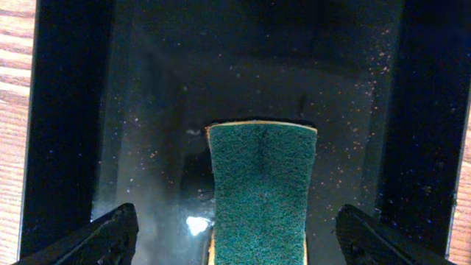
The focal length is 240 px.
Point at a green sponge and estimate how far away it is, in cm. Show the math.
Pixel: (262, 150)
Opposite edges: (215, 193), (307, 192)
Span in the image = sqrt((307 - 215)^2 + (193 - 192)^2) = 92 px
Actual span: about 5.3 cm
Distance from the camera = focal length * actual span / span in the image = 240 * 5.3 / 92 = 13.8 cm
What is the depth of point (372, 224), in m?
0.075
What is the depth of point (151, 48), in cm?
14.1
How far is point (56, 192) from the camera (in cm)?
11.7
